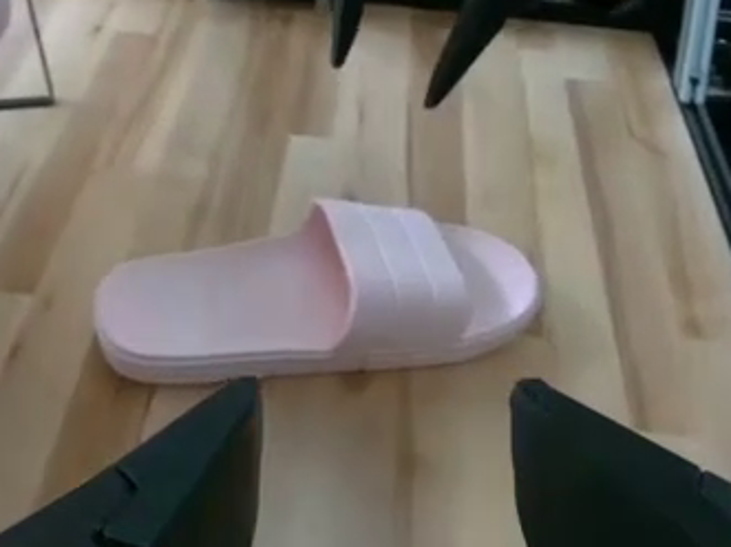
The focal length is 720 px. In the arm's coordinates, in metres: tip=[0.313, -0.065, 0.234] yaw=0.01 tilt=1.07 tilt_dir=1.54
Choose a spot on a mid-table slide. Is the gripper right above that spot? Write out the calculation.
Mid-table slide: at (316, 296)
Going straight down, the gripper lands: below the picture
Error right in the picture ≈ -0.006 m
Error up in the picture ≈ 0.213 m
Picture right, in the arm's axes = (cos(yaw), sin(yaw)) = (cos(0.01), sin(0.01)) = (1.000, 0.010)
Picture up, in the arm's axes = (-sin(yaw), cos(yaw)) = (-0.010, 1.000)
Move = error right * picture right + error up * picture up = -0.006 * (1.000, 0.010) + 0.213 * (-0.010, 1.000) = (-0.008, 0.213) m
New position = tip + move = (0.313, -0.065) + (-0.008, 0.213) = (0.305, 0.148) m
Distance to move = sqrt((-0.008)^2 + 0.213^2) = 0.213 m
Lined up (within 0.02 m)? 0.213 >= 0.02, so no
